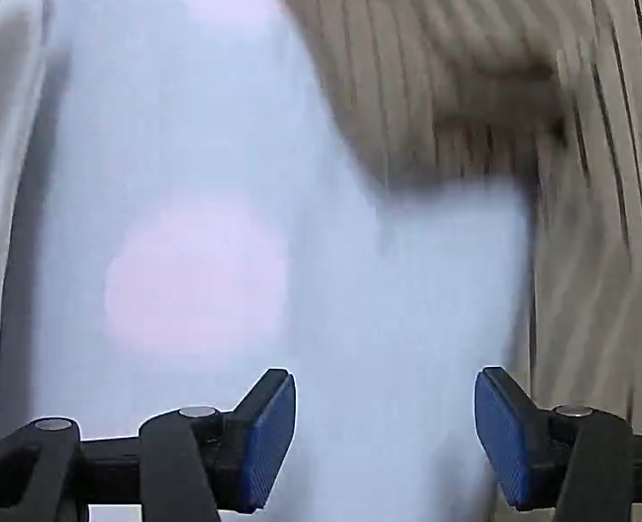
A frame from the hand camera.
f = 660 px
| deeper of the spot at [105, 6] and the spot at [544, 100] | The spot at [105, 6] |
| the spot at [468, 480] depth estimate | 242 millimetres |
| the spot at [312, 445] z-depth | 251 millimetres |
